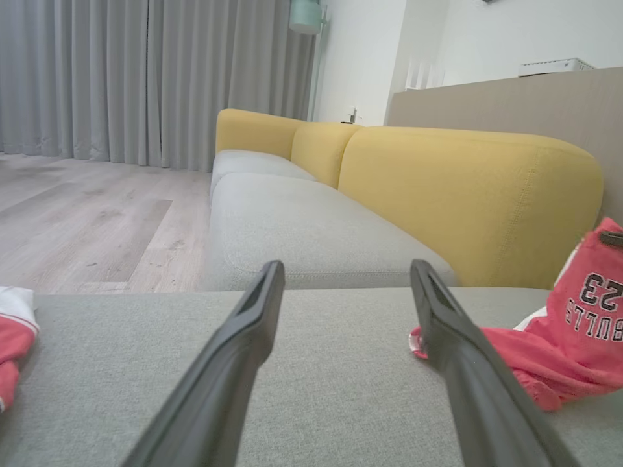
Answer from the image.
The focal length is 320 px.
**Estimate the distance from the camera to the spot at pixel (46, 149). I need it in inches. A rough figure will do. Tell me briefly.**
It's about 124 in away.

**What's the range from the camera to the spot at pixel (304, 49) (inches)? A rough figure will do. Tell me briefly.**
Roughly 137 in.

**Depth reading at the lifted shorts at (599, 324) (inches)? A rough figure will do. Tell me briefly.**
Roughly 11 in from the viewpoint.

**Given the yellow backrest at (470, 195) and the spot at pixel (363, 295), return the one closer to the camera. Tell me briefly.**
Closer: the spot at pixel (363, 295)

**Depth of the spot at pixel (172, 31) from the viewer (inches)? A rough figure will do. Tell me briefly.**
Maybe 123 in.

